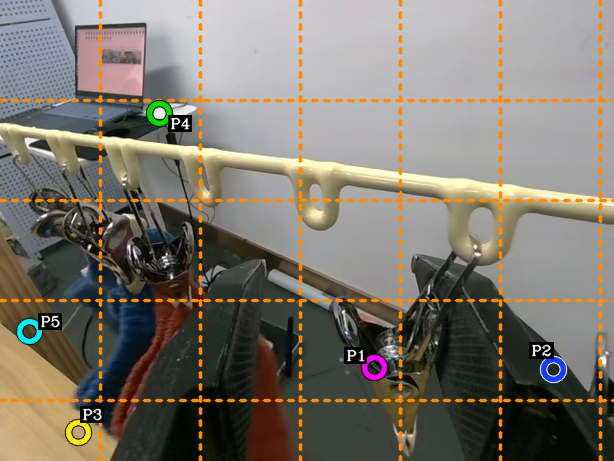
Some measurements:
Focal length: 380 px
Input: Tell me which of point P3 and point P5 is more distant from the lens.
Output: point P5
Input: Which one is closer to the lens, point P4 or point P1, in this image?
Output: point P1
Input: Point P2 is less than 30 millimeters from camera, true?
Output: no
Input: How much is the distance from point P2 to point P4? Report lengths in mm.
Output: about 1112 millimeters
